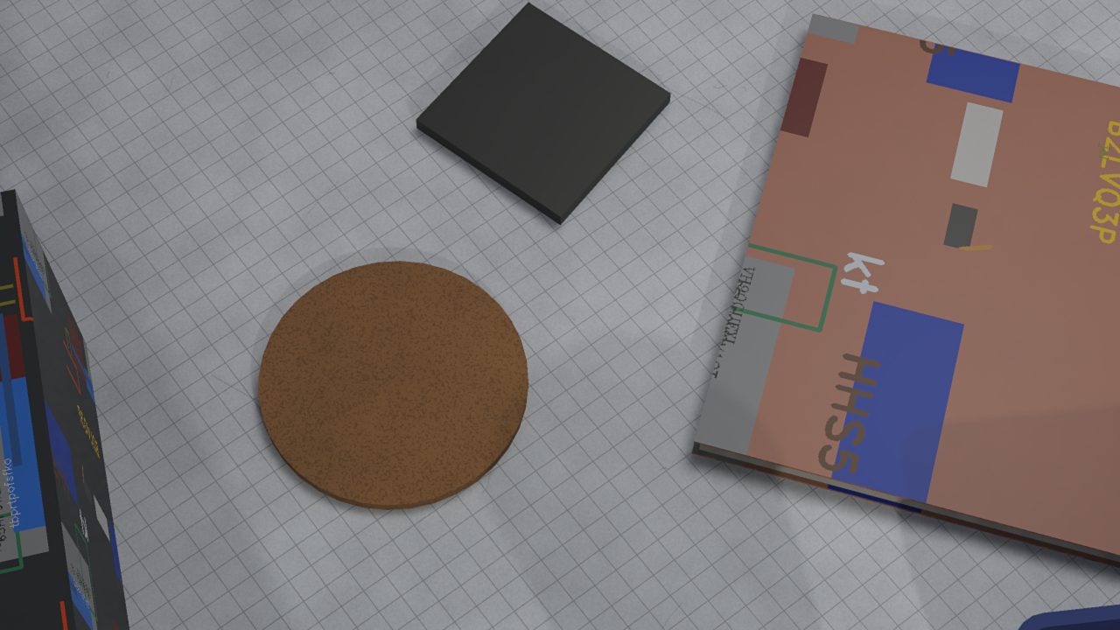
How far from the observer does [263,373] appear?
616 millimetres

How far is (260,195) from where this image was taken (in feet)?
2.13

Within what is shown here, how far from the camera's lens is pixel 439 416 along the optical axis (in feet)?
2.00

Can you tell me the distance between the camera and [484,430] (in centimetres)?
60.8

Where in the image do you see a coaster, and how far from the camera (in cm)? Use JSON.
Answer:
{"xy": [393, 385], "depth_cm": 61.5}

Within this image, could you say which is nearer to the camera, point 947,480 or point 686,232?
point 947,480

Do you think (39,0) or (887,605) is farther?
(39,0)

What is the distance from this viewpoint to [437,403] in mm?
612

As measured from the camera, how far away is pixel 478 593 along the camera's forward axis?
1.929 feet

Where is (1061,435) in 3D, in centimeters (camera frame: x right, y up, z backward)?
(15.7, -3.8, -60.4)

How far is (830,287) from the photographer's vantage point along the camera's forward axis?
0.63m

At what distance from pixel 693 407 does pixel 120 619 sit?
0.617ft

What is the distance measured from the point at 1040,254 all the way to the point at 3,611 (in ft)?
1.13

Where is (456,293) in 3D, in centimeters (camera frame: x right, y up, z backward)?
(-3.4, 0.7, -63.0)

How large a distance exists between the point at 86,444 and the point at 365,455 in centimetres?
8.6

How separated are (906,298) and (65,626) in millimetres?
288

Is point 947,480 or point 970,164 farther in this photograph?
point 970,164

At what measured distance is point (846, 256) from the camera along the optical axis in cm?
63.2
